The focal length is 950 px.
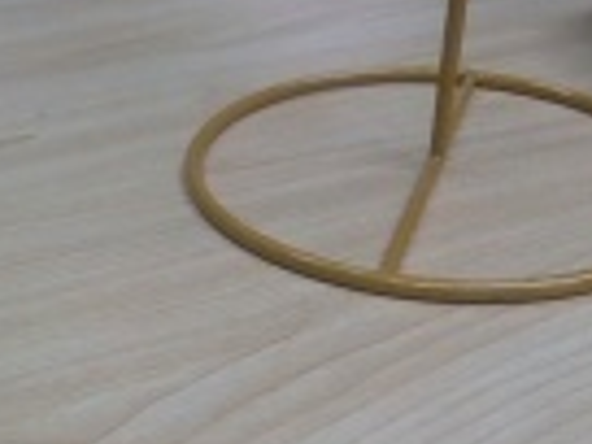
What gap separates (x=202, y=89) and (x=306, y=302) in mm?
155

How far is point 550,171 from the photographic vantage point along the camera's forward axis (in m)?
0.310

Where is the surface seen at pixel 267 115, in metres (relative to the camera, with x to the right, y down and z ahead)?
(-0.011, -0.038, 0.350)

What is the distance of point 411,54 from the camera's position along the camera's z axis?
413mm

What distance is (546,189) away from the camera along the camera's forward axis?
0.300 m

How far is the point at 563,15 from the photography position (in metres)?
0.463

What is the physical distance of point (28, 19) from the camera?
1.479ft

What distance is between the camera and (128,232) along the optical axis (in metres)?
0.274

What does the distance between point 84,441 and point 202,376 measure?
32 millimetres

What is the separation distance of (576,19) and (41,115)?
25.2 centimetres

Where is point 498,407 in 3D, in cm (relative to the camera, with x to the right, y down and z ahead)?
(4.4, 4.1, 20.6)

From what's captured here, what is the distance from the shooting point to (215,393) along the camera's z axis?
20.8cm

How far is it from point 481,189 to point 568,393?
10.1cm

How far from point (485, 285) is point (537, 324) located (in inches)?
0.67

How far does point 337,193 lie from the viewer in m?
0.295

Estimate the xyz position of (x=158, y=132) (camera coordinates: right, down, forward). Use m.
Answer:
(-0.049, -0.031, 0.337)

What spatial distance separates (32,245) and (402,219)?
0.107 m

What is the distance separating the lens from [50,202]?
0.290 meters
